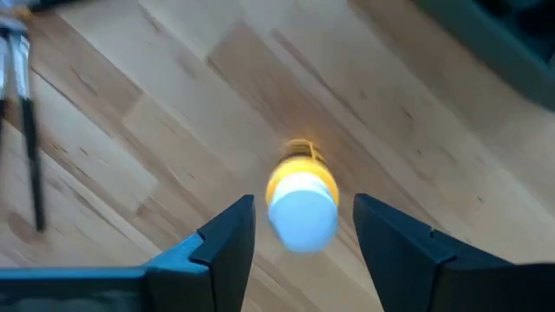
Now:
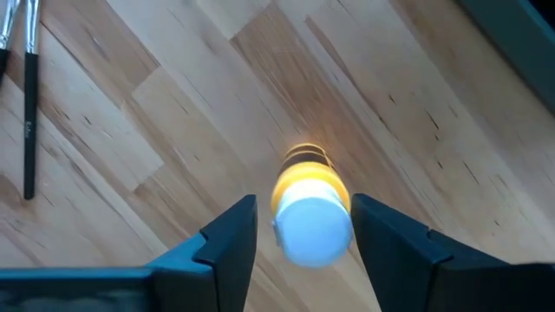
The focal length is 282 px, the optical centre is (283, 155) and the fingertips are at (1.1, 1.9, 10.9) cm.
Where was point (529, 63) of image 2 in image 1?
[484, 48]
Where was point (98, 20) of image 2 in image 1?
[82, 59]
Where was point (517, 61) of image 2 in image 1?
[474, 47]
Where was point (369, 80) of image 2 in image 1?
[340, 80]
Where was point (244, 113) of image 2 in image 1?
[228, 126]
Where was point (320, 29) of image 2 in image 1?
[287, 39]
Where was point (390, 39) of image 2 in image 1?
[355, 40]
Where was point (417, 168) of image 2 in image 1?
[397, 158]
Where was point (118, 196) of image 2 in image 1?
[122, 219]
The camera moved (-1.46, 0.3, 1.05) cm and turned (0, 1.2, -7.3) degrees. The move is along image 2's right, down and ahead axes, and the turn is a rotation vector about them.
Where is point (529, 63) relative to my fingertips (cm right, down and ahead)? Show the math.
Same point in image 1: (484, 48)
Lens distortion: small
Corrected for the turn = (484, 48) rotated by (0, -1.2, 7.3) degrees = (487, 75)
Disparity in x = 487 - 529 = -42 px
Pixels from centre = 487 - 283 = 204 px
Depth = (focal length * move right - pixels from centre * move ahead) / disparity = (282 * (-1.46) - 204 * 1.05) / (-42) = (-411.72 - 214.2) / (-42) = -625.92 / (-42) = 14.9 cm
Right of the camera ≈ 13.2 cm
Down from the camera ≈ -4.9 cm
Offset = (right, down, depth) - fingertips = (13.2, -4.9, 14.9) - (1.1, 1.9, 10.9) = (12.1, -6.8, 4.0) cm
Between the fingers? no
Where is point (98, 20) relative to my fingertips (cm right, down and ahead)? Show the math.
Same point in image 1: (82, 59)
Lens distortion: small
Corrected for the turn = (82, 59) rotated by (0, -1.2, 7.3) degrees = (87, 32)
Disparity in y = 32 - 20 = 12 px
Pixels from centre = 32 - 155 = -123 px
Depth = (focal length * move down - pixels from centre * move ahead) / disparity = (282 * 0.3 - (-123) * 1.05) / 12 = (84.6 - (-129.15)) / 12 = 213.75 / 12 = 17.8 cm
Right of the camera ≈ -11.9 cm
Down from the camera ≈ -8.7 cm
Offset = (right, down, depth) - fingertips = (-11.9, -8.7, 17.8) - (1.1, 1.9, 10.9) = (-13.0, -10.6, 6.9) cm
Between the fingers? no
